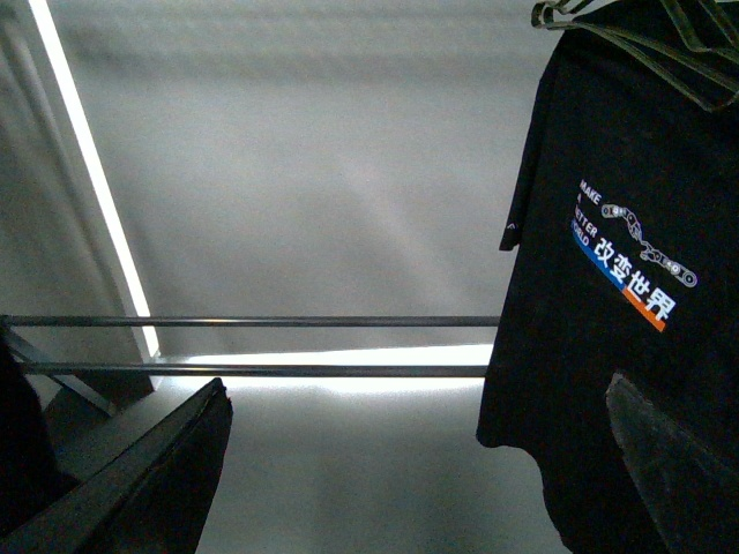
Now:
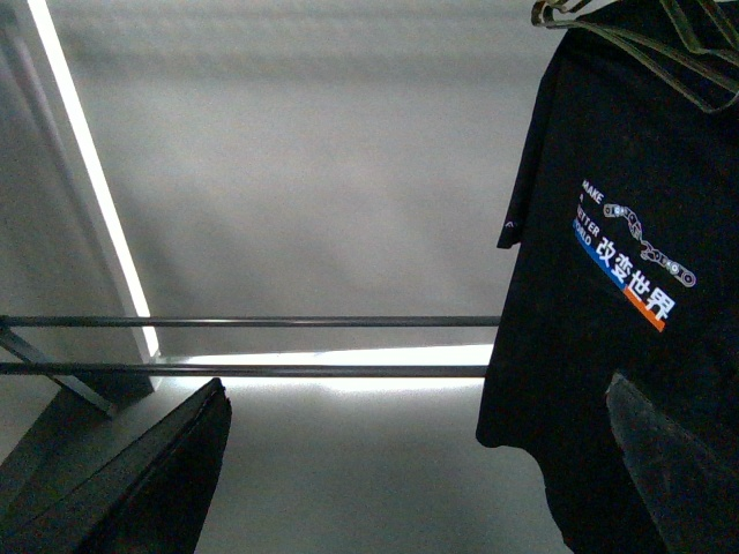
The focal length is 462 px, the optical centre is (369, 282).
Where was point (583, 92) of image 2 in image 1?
[583, 92]
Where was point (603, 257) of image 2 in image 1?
[601, 258]
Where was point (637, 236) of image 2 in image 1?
[637, 236]
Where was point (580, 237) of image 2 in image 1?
[577, 237]
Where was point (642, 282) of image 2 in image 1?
[642, 282]
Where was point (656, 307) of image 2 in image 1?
[656, 307]
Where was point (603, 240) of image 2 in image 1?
[601, 241]
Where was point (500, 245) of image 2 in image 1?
[502, 247]
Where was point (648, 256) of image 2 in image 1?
[648, 257]
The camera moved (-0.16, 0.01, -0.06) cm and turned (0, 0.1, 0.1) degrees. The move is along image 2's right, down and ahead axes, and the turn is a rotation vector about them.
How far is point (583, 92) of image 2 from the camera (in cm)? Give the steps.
Same point in image 1: (583, 92)
Lens distortion: small
Corrected for the turn = (583, 92) rotated by (0, -0.1, -0.1) degrees = (582, 92)
Parallax in x = 582 - 583 = -1 px, too small to triangulate
Depth ≈ 57.0 cm
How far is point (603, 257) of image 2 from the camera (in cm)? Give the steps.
Same point in image 1: (601, 258)
Lens distortion: small
Corrected for the turn = (601, 258) rotated by (0, -0.1, -0.1) degrees = (600, 258)
Parallax in x = 600 - 603 = -3 px, too small to triangulate
Depth ≈ 59.1 cm
